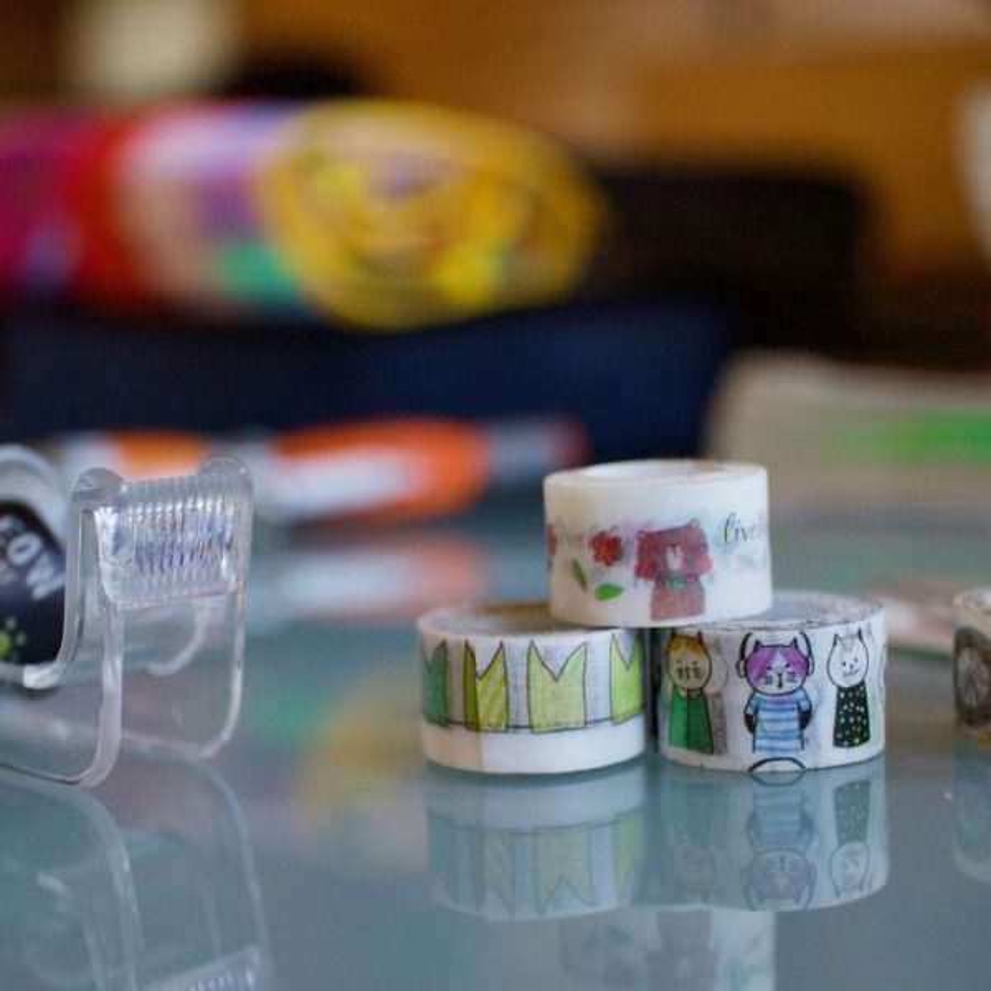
### Find the distance between the point at (497, 795) and the roll of adhesive tape seen at (529, 691). I need it in millimetres.
17 mm.

### Find the distance between the point at (988, 785) and the point at (534, 640). I need it in millimetres.
72 mm.

### Tell me the distance from the viewpoint to the roll of adhesive tape seen at (529, 691). I need it in millimetres.
467 mm.

### How far is the point at (988, 785) from where the picture was taken, in millimetres?
460 mm.

### The point at (534, 640) — depth, in millimetres?
466 mm.

